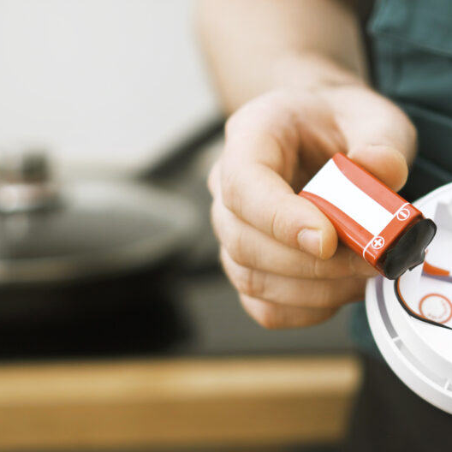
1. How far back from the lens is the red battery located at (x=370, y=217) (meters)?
0.320 meters
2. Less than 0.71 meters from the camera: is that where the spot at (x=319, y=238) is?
Yes
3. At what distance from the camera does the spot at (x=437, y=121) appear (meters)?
0.408 meters
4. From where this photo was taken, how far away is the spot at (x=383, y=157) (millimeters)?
336 millimeters
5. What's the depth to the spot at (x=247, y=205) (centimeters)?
33.4 centimeters
